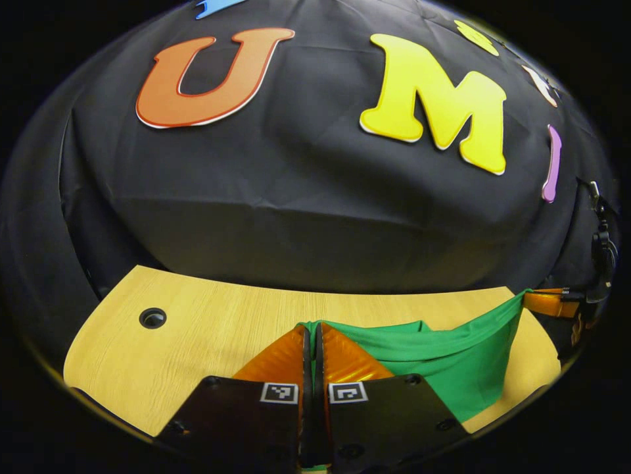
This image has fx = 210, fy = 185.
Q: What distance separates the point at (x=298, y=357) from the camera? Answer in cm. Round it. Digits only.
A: 10
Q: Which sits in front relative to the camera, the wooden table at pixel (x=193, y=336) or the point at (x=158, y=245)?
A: wooden table at pixel (x=193, y=336)
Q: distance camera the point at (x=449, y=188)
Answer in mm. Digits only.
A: 305
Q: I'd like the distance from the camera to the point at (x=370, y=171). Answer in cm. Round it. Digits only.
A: 30
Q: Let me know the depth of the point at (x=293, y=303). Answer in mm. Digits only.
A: 348
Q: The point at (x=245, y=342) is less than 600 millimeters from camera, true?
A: Yep
